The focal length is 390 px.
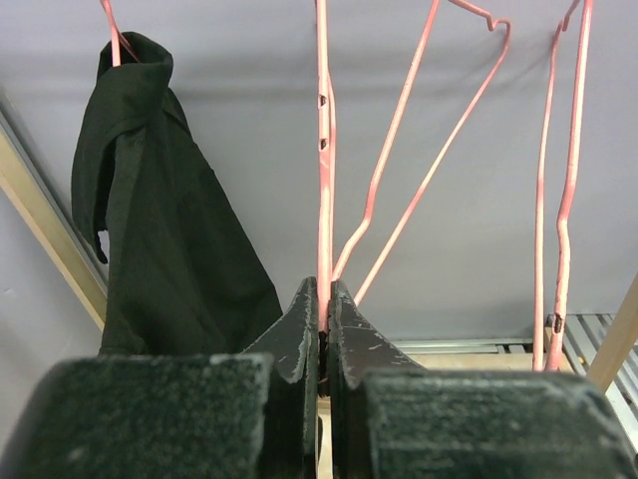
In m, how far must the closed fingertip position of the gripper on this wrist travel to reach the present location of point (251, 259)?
0.38

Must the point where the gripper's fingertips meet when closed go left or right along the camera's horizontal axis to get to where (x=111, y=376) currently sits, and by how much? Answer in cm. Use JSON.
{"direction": "left", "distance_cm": 1.9}

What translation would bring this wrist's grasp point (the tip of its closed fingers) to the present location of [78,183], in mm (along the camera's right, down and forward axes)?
(-162, -56, 103)

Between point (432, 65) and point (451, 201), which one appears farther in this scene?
point (451, 201)

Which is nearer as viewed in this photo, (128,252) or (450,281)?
(128,252)

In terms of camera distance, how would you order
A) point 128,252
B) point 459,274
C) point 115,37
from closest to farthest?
point 128,252 < point 115,37 < point 459,274

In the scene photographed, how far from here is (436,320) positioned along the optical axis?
64.7 centimetres

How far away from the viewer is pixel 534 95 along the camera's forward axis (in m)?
0.42

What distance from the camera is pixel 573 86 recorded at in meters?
0.42

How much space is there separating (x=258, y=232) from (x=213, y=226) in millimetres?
118

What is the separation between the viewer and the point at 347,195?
518mm

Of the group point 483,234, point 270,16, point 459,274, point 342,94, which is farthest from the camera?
point 459,274

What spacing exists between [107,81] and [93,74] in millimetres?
304

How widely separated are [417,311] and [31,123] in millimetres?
610

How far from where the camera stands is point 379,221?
0.54 meters

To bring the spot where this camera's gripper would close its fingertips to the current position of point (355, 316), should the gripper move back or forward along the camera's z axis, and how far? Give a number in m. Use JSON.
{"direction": "back", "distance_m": 0.045}

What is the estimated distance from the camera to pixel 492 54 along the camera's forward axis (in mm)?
404

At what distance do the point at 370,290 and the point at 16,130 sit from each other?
0.54 m

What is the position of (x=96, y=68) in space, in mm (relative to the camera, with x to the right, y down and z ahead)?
(-267, -201, 451)

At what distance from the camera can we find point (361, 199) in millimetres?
520

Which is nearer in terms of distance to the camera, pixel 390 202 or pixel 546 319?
pixel 390 202

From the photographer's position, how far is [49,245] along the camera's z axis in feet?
1.36

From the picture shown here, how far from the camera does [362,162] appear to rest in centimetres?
48.8

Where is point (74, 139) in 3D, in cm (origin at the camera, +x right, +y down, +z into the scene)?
(-32.7, -13.2, 50.4)

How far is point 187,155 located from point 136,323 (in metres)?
0.27

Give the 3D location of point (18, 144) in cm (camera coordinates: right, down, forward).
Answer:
(-37.8, -11.9, 47.5)

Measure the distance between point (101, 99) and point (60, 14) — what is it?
314mm
